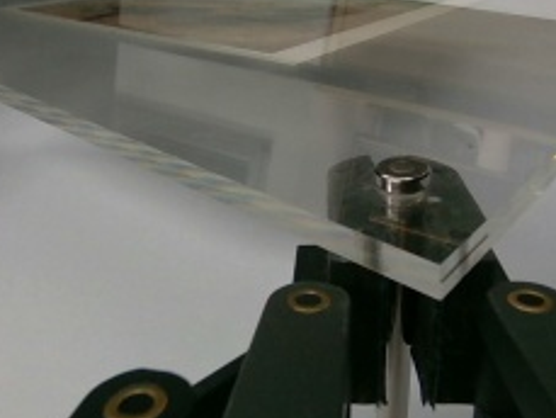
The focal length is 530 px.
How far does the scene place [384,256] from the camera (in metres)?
0.072

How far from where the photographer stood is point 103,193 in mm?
251

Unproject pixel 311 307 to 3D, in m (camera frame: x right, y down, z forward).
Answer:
(0.005, 0.013, 0.072)

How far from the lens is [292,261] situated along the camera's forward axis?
0.186 metres

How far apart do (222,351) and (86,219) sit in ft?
0.343

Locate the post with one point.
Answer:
(387, 407)

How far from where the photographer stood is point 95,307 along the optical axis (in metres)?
0.202

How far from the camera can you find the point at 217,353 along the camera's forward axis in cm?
17.1

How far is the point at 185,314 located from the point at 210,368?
25mm

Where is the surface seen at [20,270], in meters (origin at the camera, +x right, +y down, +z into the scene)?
(-0.104, 0.025, 0.231)

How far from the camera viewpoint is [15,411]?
18.1 centimetres

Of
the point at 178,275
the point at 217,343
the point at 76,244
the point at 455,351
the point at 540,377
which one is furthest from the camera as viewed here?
the point at 76,244

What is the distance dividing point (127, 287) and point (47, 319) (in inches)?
1.22

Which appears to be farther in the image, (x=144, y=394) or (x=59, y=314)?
(x=59, y=314)

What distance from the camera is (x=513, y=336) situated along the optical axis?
0.062m

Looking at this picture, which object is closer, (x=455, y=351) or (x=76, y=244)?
(x=455, y=351)

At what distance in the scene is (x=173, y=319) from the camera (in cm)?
18.6

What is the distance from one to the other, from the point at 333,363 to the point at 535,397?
0.074ft
